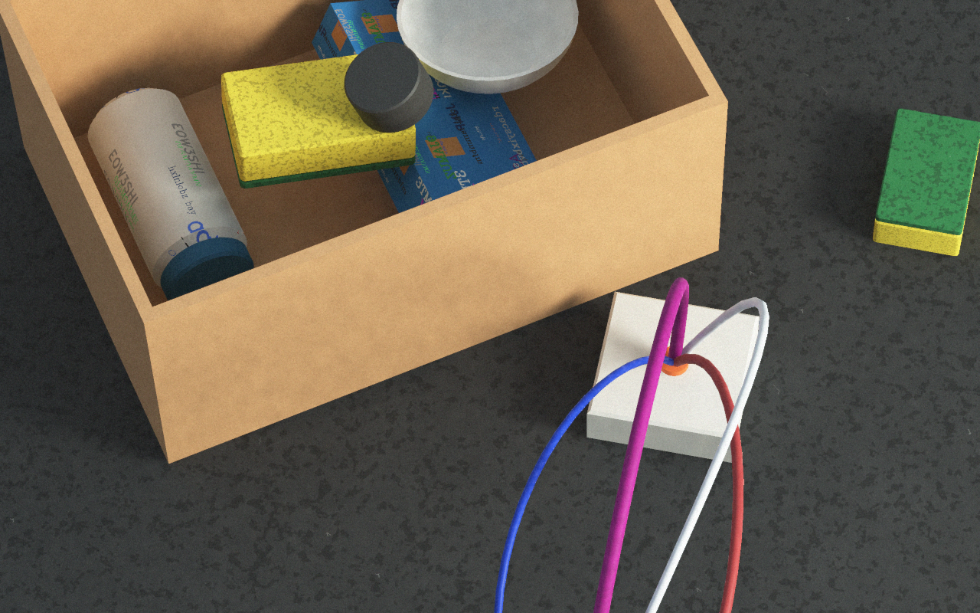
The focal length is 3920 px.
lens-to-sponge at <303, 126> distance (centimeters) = 244
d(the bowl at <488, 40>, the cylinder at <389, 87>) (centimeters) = 15
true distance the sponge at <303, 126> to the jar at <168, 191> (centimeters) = 10
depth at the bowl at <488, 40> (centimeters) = 255
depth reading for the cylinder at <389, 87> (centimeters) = 241
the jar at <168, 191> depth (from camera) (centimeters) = 247
